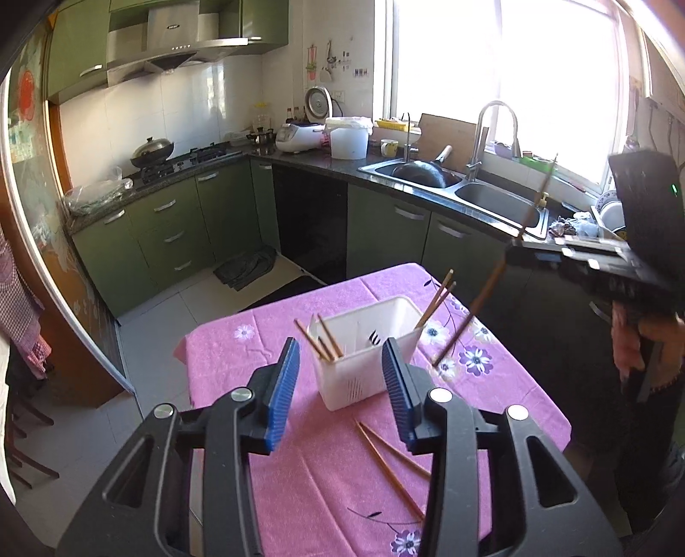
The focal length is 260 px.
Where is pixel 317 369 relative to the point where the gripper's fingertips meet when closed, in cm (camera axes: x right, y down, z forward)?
(-2.9, 7.6, 19.0)

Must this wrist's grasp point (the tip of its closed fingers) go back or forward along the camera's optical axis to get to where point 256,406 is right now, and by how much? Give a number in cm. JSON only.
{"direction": "back", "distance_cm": 5.1}

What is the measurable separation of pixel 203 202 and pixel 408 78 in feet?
4.956

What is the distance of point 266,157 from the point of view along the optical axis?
1.398m

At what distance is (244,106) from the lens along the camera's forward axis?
1768 millimetres

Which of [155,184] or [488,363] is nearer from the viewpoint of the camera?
[488,363]

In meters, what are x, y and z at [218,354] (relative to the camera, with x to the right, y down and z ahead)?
(-0.231, 0.139, 0.454)

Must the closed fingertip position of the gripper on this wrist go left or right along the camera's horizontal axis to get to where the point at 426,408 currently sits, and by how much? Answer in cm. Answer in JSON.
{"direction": "right", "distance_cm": 2.9}

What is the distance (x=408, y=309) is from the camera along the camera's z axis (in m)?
0.350

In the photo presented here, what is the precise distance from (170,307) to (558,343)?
2.091 m

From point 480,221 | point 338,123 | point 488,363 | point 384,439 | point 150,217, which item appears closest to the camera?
point 384,439

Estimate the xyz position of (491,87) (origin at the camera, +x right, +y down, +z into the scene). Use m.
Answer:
(0.792, -1.012, 0.924)

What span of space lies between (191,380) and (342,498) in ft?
1.069

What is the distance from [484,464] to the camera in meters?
0.287

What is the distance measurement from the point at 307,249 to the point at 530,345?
1.283m

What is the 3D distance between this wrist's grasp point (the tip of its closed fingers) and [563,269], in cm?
15.9

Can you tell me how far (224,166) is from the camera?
4.775 ft

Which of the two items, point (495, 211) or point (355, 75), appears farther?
point (355, 75)

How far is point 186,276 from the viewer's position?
5.325ft

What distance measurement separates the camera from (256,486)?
0.273 m

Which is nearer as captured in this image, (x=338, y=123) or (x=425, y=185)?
(x=425, y=185)

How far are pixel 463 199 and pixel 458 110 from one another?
2.116 feet

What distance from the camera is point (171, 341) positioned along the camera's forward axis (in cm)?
130.4

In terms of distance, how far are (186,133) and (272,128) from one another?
0.723 meters

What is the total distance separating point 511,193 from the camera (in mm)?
983

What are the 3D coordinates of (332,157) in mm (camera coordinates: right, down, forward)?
(-39, -649, 1282)

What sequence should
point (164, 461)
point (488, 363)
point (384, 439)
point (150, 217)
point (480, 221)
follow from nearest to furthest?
point (164, 461) → point (384, 439) → point (488, 363) → point (480, 221) → point (150, 217)
